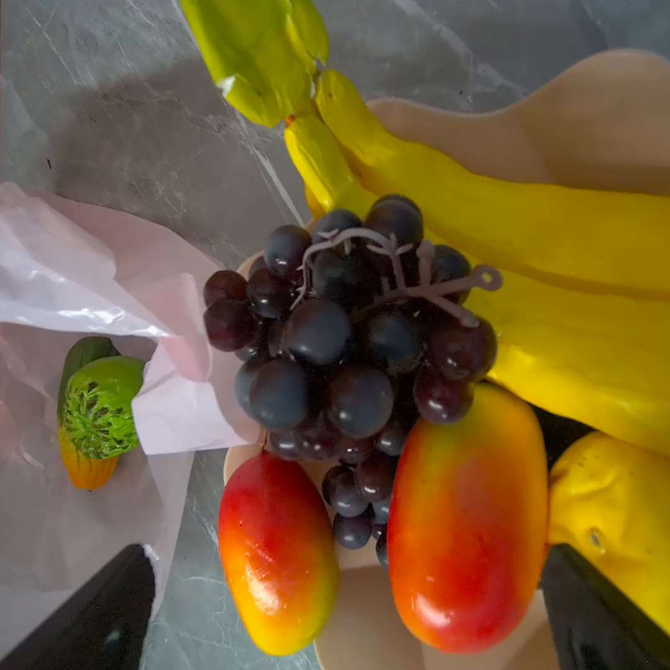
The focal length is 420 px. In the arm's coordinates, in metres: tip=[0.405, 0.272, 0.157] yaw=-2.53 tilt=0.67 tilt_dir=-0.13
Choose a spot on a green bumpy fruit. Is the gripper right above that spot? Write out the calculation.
Green bumpy fruit: pixel (105, 385)
Spot straight below the gripper: (419, 506)
Gap right in the image ≈ -0.262 m
Gap up in the image ≈ 0.006 m
Image right, in the arm's axes = (cos(yaw), sin(yaw)) = (cos(-2.53), sin(-2.53)) = (-0.819, -0.574)
Image up, in the arm's axes = (-sin(yaw), cos(yaw)) = (0.574, -0.819)
Move = gap right × image right + gap up × image up = -0.262 × (-0.819, -0.574) + 0.006 × (0.574, -0.819) = (0.218, 0.145) m
Target = tip + move = (0.405, 0.272) + (0.218, 0.145) = (0.623, 0.417) m
Length of the move = √(0.218² + 0.145²) = 0.262 m
Lined up (within 0.02 m)? 0.262 ≥ 0.02, so no
